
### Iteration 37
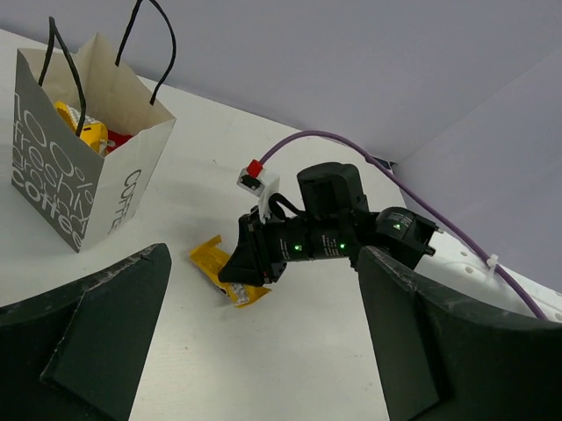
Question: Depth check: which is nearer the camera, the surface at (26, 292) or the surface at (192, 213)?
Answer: surface at (26, 292)


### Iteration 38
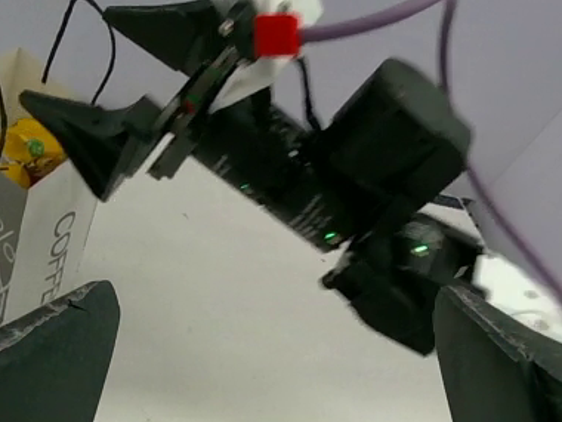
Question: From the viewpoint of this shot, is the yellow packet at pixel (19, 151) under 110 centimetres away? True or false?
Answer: True.

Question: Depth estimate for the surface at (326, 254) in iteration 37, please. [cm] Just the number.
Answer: 43.0

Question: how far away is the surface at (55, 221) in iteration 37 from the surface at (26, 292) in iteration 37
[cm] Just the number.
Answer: 9.2

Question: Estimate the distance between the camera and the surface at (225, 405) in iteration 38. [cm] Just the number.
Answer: 60.2

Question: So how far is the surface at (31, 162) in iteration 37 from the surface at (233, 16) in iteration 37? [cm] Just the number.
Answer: 41.9

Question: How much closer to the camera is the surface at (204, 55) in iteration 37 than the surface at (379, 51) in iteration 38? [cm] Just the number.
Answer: 20.3

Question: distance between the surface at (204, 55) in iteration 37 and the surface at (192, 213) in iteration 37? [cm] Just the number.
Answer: 32.1

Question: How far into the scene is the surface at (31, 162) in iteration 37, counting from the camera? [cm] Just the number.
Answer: 38.8

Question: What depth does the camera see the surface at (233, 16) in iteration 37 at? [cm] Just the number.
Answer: 60.9

